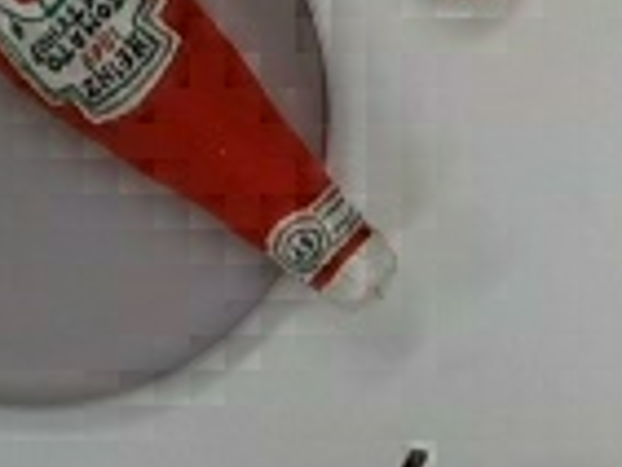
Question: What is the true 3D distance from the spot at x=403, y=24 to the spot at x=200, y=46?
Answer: around 9.8 cm

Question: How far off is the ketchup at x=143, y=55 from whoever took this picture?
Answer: around 50.0 cm

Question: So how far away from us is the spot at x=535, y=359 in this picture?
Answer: around 55.4 cm

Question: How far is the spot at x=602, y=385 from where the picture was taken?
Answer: around 55.3 cm

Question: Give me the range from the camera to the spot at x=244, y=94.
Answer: around 50.5 cm

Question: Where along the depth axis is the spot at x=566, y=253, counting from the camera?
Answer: around 55.6 cm

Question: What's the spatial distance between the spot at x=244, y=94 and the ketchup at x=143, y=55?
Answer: around 3.9 cm

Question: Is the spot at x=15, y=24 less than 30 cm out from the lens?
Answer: no

